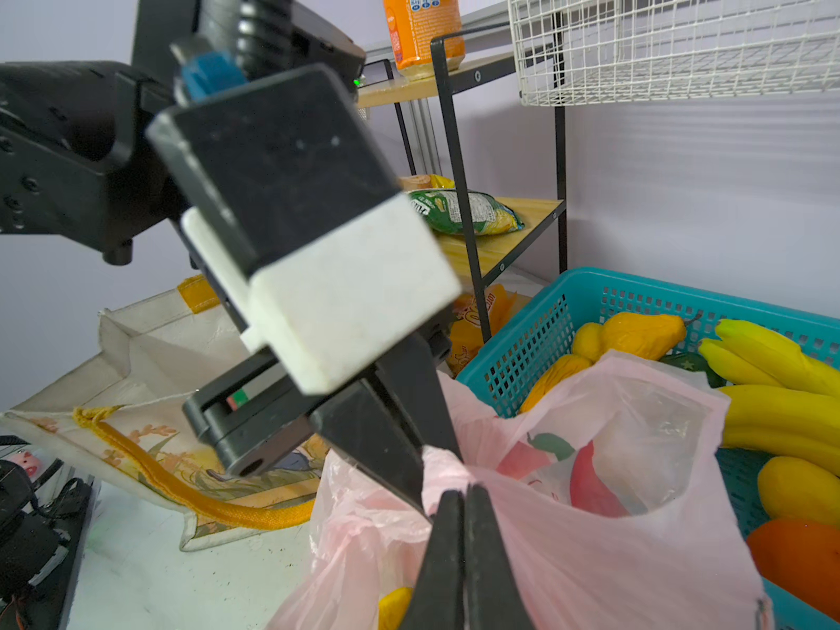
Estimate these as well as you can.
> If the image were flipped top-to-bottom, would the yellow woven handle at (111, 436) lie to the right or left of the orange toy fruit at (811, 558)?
left
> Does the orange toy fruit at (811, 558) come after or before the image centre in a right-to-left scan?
before
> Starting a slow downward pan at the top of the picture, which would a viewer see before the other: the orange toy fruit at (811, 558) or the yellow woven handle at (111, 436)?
the yellow woven handle
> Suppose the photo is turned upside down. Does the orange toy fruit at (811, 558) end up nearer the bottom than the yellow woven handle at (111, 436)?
no
